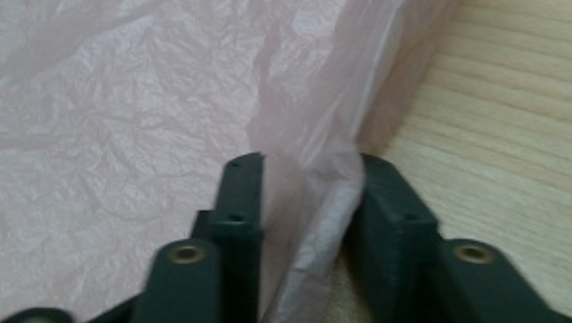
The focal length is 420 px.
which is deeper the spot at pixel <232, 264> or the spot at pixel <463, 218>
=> the spot at pixel <463, 218>
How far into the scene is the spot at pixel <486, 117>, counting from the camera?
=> 12.8 cm
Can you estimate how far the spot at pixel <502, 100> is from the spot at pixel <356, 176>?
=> 7.0 cm
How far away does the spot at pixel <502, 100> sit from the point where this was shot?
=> 12.9 cm
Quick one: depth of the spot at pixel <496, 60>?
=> 13.4 cm
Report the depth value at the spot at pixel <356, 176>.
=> 8.7 cm
